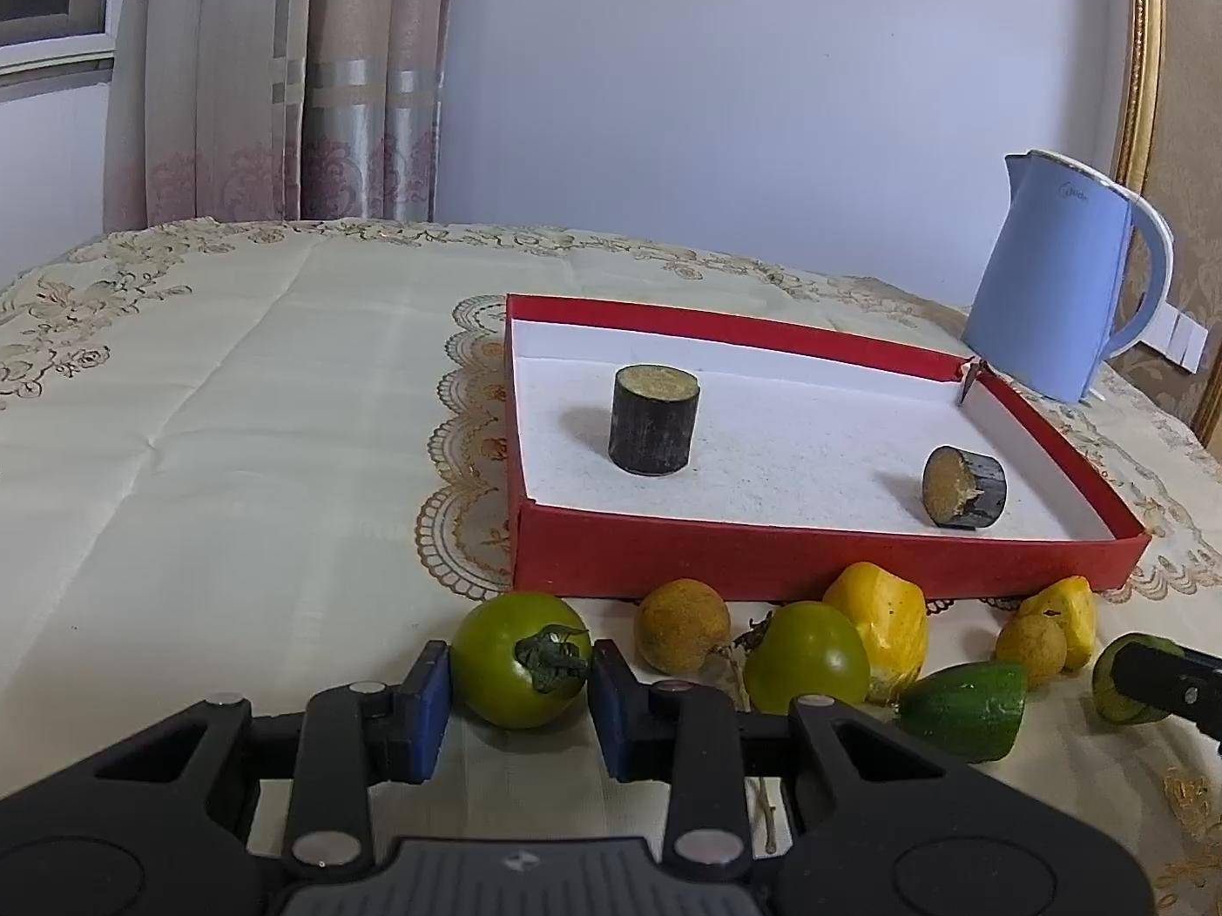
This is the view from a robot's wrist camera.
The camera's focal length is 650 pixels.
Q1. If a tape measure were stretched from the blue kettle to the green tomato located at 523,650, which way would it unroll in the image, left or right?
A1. left

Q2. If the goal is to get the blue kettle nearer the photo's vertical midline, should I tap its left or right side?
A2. right

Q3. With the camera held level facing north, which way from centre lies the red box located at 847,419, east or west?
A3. east

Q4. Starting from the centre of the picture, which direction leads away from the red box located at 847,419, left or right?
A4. left

